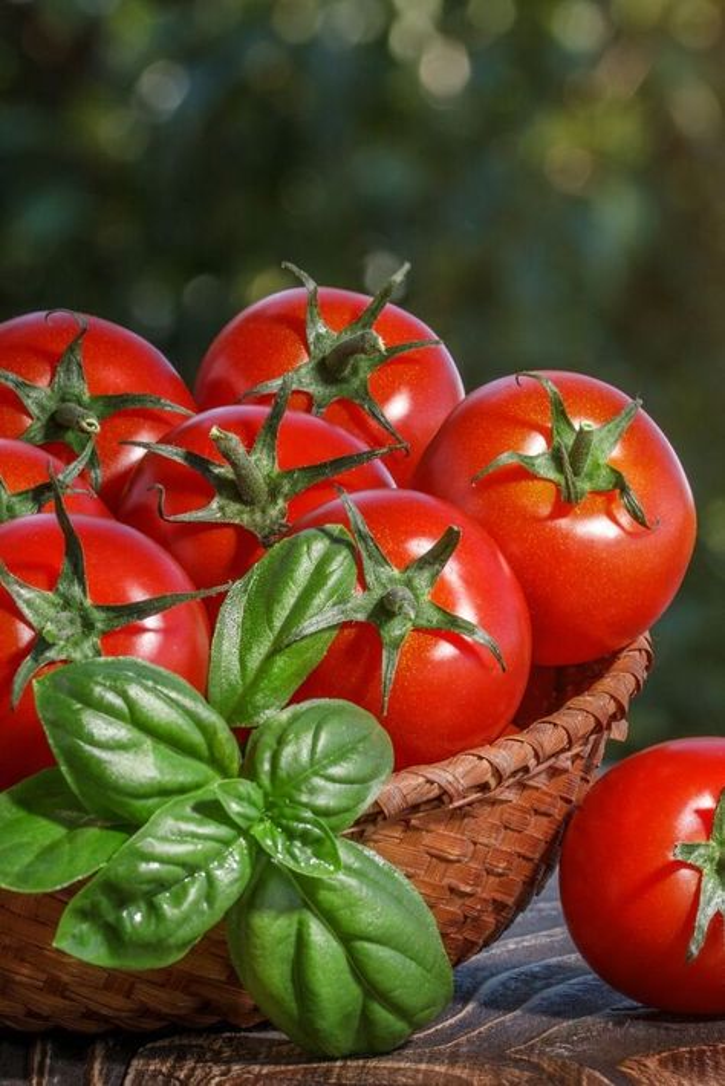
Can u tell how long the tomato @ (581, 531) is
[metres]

0.070 metres

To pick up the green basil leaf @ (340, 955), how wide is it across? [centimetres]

4.8 centimetres

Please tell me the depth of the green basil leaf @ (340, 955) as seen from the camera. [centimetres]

59.1 centimetres

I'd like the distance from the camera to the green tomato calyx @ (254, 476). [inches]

25.8 inches

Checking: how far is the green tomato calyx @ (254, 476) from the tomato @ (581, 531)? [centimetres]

8.1 centimetres

